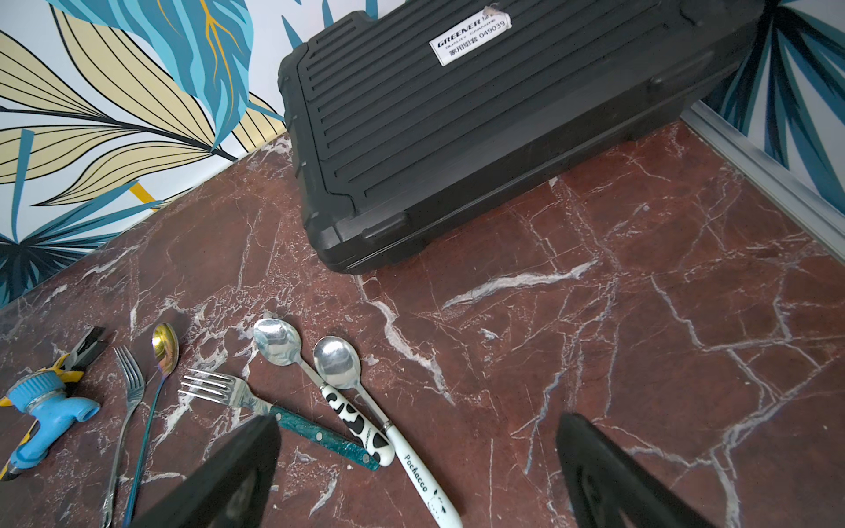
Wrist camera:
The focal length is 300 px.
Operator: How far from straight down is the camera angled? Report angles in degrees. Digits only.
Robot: 27
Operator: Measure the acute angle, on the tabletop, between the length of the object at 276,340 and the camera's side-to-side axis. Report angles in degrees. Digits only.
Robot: 30
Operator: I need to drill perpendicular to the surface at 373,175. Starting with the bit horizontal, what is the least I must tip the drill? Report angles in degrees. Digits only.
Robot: 88
